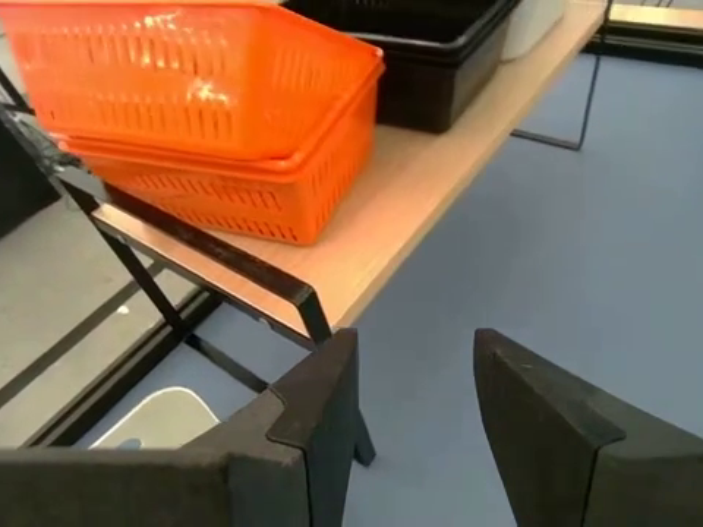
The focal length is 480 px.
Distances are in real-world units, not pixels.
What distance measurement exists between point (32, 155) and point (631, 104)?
2594 millimetres

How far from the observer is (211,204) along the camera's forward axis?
0.26 metres

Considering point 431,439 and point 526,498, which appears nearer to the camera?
point 526,498

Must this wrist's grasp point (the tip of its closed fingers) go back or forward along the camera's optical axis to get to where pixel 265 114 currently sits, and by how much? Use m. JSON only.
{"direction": "forward", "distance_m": 0.089}

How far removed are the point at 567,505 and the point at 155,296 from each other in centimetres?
37.8

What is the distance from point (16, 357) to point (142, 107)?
190.3 cm

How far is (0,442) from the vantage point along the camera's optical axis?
1484 millimetres

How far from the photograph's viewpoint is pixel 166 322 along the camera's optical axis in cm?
41.8

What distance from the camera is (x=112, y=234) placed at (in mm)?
316

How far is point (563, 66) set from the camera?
1.178 feet

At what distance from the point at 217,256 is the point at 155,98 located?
72 mm

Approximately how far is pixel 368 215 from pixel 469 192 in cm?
25.9

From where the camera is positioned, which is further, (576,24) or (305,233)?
(576,24)

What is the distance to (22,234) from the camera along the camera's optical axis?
7.366ft

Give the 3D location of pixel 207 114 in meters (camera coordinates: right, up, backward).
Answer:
(-0.059, 0.061, -0.199)

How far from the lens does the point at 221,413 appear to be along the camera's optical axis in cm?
36.8

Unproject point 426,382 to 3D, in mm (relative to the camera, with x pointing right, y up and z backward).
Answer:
(57, -89, -352)

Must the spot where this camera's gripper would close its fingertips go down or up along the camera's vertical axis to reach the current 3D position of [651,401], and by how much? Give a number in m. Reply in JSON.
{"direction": "down", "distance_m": 0.074}

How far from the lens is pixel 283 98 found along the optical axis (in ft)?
0.67

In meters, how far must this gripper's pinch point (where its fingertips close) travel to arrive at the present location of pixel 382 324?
0.29

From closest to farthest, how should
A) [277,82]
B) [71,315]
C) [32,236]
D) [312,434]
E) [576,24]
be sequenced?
[312,434] < [277,82] < [576,24] < [71,315] < [32,236]

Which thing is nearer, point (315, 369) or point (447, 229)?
point (315, 369)

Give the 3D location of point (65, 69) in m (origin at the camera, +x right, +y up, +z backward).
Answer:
(-0.126, 0.086, -0.214)

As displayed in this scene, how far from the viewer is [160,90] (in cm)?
20.2

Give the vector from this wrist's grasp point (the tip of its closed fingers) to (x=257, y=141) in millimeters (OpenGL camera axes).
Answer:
(-54, 71, -90)

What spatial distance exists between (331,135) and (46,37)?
0.425 ft

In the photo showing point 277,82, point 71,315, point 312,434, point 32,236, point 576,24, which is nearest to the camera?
point 312,434
